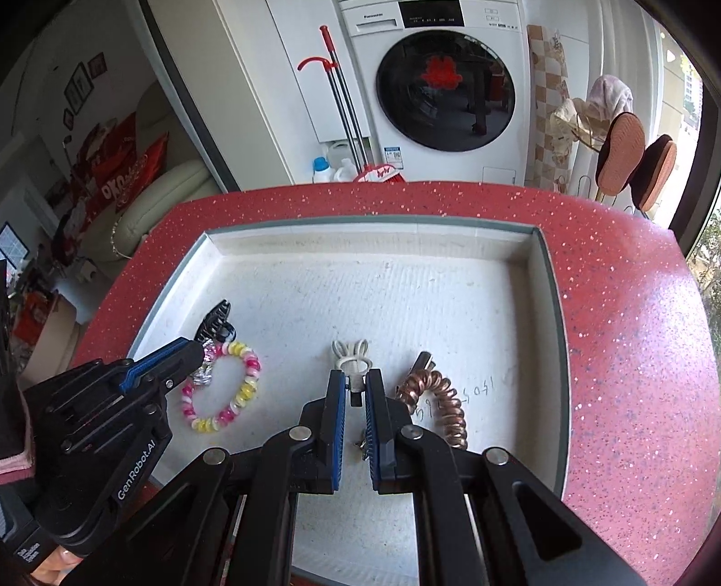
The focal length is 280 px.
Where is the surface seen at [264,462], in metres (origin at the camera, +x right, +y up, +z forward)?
(-0.024, -0.043, 0.059)

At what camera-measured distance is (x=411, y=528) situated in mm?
97

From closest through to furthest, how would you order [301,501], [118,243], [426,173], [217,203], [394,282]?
[301,501]
[394,282]
[217,203]
[118,243]
[426,173]

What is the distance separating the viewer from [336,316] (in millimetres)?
185

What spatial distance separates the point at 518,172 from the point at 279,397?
1170 millimetres

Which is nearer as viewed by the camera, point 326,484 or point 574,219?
point 326,484

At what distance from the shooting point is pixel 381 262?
206 mm

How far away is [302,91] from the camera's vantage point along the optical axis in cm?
90.1

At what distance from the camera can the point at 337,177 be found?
1.021 m

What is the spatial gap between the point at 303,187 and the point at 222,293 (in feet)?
0.549

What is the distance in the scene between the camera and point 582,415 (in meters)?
0.110

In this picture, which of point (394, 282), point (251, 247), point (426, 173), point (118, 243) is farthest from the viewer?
point (426, 173)

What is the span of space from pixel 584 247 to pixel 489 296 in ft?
0.367

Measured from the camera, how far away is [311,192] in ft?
1.008

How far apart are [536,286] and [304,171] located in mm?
1055

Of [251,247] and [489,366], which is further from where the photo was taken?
[251,247]

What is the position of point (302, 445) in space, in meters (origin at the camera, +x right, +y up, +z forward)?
(-0.016, -0.042, 0.068)

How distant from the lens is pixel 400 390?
0.132 metres

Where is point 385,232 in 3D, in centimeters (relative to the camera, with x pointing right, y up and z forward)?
(1.8, 4.3, 19.6)

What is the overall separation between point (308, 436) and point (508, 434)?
106mm

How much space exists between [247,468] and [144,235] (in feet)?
3.460

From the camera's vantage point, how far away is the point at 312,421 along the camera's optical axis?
0.273 ft

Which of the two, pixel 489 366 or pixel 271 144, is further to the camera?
pixel 271 144
